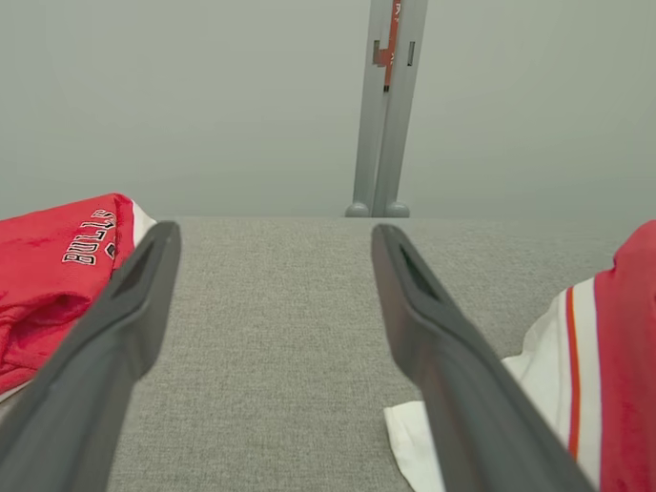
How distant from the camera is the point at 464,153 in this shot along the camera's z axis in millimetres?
774

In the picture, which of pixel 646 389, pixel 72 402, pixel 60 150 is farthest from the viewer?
pixel 60 150

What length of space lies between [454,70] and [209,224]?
46.5cm

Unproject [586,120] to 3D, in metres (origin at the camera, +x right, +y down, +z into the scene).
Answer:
(0.403, -0.199, 0.773)

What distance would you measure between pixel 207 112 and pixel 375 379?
0.530m

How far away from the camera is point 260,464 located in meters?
0.228

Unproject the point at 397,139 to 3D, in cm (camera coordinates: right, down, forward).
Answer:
(10.7, -16.9, 74.8)

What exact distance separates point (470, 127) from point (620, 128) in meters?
0.243

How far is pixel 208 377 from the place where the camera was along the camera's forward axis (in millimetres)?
268

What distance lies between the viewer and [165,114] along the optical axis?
66.9 cm

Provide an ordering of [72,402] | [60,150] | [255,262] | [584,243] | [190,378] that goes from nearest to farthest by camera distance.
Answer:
[72,402]
[190,378]
[255,262]
[584,243]
[60,150]

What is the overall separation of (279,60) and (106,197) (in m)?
0.393

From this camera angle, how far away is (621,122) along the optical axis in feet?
2.570

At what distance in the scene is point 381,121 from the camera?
2.392 feet

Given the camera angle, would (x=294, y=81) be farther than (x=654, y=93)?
No

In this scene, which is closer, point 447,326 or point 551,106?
point 447,326

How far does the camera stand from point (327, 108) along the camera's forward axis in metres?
0.704

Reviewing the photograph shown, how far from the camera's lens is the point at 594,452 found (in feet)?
0.660

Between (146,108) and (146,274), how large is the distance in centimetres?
65.7

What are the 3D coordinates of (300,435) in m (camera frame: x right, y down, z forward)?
(-0.014, 0.096, 0.243)

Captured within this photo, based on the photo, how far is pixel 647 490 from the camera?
0.189 m

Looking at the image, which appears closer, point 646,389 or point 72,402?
point 72,402

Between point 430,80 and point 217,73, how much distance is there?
1.039 feet
